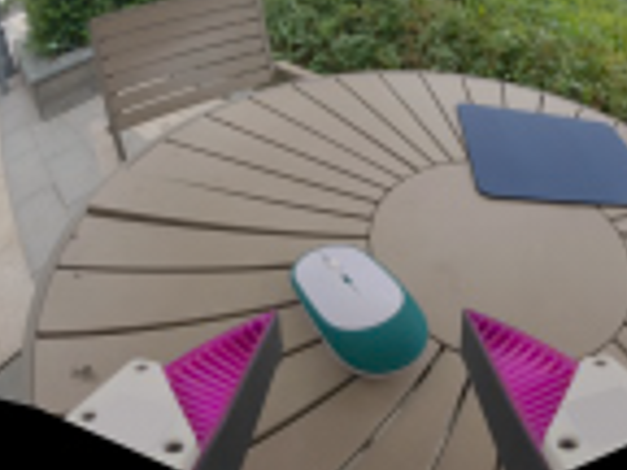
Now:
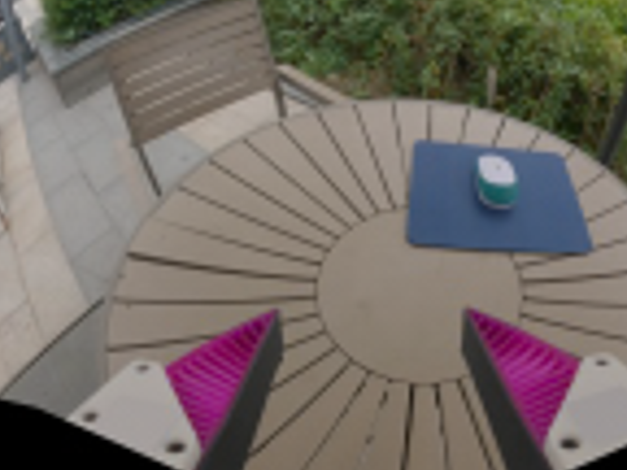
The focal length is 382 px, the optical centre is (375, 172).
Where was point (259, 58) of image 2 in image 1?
[255, 50]
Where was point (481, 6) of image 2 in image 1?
[476, 28]
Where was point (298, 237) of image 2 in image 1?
[335, 189]
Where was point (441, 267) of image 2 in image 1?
[529, 220]
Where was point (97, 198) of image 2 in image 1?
[68, 211]
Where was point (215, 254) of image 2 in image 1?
[214, 207]
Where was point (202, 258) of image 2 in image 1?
[194, 212]
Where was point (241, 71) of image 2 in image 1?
[236, 62]
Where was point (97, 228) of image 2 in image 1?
hidden
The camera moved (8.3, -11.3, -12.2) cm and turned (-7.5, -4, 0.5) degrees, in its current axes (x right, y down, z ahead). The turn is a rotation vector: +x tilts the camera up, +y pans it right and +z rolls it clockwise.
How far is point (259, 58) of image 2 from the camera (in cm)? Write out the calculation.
Match in image 1: (255, 50)
Lens distortion: too large to triangulate
Depth by eye: about 103.5 cm
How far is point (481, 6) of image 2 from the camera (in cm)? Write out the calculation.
Match in image 1: (476, 28)
Lens distortion: too large to triangulate
Depth by eye: about 170.0 cm
